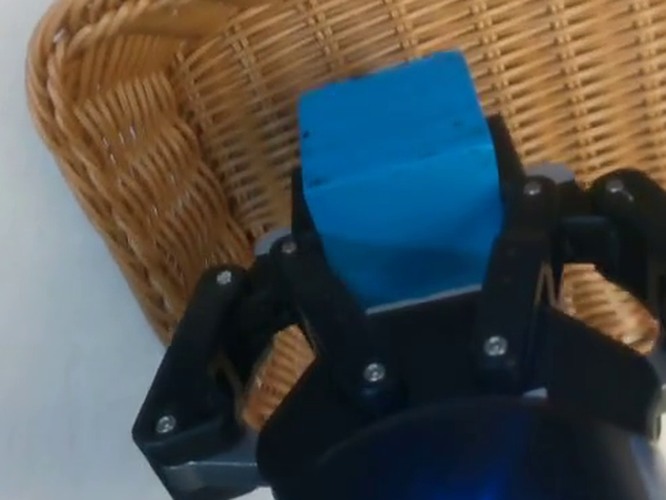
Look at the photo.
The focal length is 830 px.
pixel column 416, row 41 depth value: 11.8 in
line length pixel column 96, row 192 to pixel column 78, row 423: 6.5 in
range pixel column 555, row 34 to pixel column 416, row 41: 1.9 in
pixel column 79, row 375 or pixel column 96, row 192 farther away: Pixel column 79, row 375
